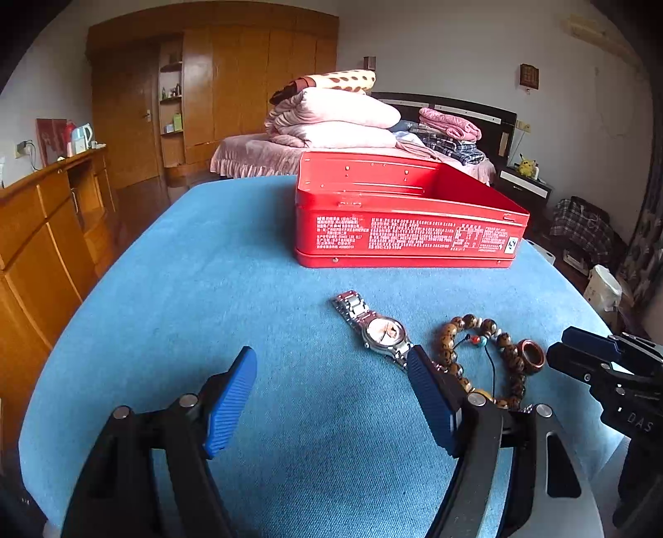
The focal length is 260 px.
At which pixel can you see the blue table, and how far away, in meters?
[231, 282], 0.201 meters

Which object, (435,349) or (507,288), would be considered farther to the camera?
(507,288)

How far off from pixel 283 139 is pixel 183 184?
6.665 ft

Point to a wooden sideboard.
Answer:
[45, 224]

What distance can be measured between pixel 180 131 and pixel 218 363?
3.518 meters

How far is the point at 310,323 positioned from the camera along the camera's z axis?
0.171 metres

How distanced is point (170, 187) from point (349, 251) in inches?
121.77

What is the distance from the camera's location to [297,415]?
0.117 meters

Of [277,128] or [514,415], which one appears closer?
[514,415]

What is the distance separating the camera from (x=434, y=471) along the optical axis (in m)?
0.091

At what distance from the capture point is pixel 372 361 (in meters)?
0.147

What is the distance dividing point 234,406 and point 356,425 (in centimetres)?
6.5

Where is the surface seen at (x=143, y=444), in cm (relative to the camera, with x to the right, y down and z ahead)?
(-5.9, 5.1, 5.1)

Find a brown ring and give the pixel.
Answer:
(532, 351)

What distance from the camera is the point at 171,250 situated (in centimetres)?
24.0

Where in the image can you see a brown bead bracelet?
(482, 355)

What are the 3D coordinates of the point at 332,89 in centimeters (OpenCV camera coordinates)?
(0.6, -94.2, 98.2)

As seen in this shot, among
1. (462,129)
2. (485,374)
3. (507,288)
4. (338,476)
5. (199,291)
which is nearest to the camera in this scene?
(338,476)

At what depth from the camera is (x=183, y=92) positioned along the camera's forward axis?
204.8 centimetres

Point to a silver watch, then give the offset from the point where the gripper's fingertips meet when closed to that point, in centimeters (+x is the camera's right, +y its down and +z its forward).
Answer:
[374,328], offset (2.8, -0.5, 2.9)

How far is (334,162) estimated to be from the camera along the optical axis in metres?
0.371

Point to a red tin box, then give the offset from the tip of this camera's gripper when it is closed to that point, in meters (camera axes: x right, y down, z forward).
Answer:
(407,224), offset (0.063, -0.083, 0.071)

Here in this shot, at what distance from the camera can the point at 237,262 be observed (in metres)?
0.226
